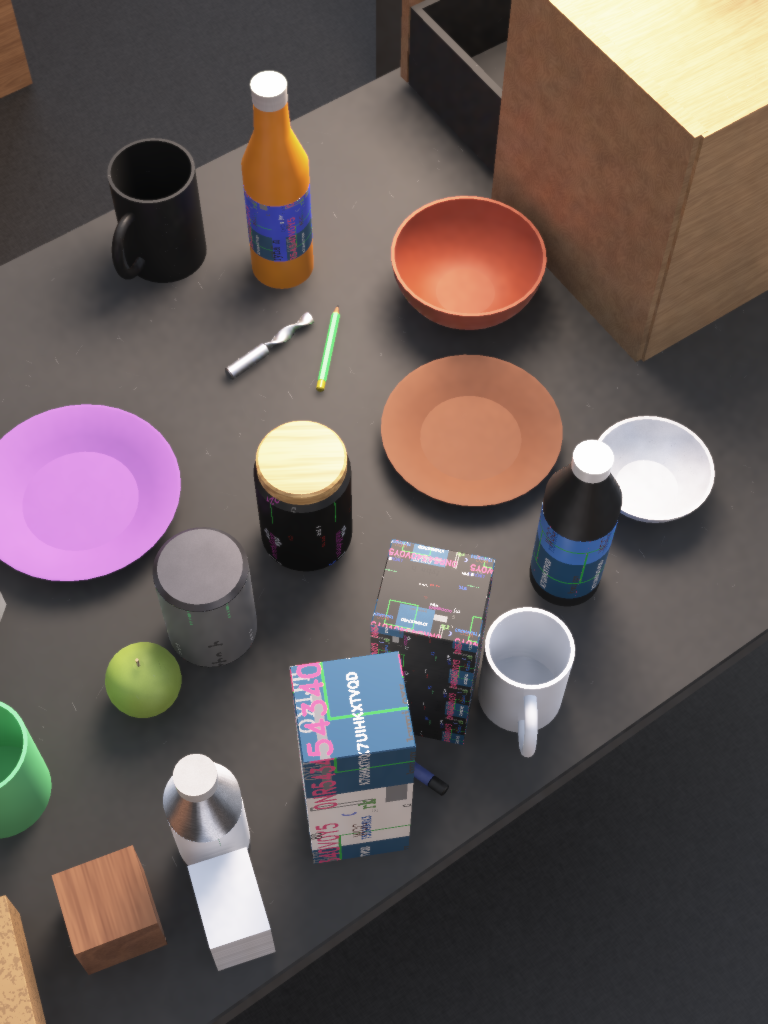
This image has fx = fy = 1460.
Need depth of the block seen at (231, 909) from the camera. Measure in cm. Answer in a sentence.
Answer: The picture puts the block seen at (231, 909) at a depth of 103.6 centimetres.
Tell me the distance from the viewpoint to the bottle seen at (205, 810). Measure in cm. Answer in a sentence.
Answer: The estimated depth of the bottle seen at (205, 810) from the camera is 100.7 centimetres.
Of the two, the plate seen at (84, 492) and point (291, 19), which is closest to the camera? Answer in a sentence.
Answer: Between the plate seen at (84, 492) and point (291, 19), the one more in the foreground is the plate seen at (84, 492).
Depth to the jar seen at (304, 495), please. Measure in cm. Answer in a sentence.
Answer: Relative to the camera, the jar seen at (304, 495) sits at a depth of 114.2 centimetres.
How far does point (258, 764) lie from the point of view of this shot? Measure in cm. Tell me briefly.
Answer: The range from the camera to point (258, 764) is 115.9 centimetres.
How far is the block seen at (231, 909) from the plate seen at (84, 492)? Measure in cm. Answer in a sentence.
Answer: Taking depth into account, the block seen at (231, 909) and the plate seen at (84, 492) are 41.6 centimetres apart.
